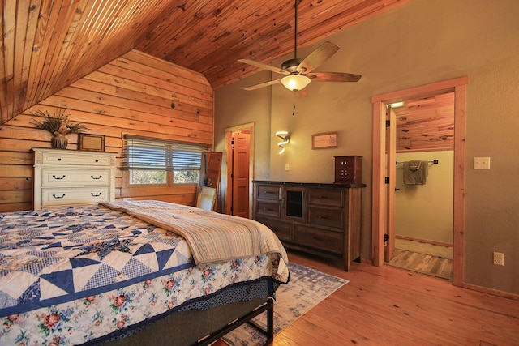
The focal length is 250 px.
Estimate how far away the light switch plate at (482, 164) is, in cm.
243.6
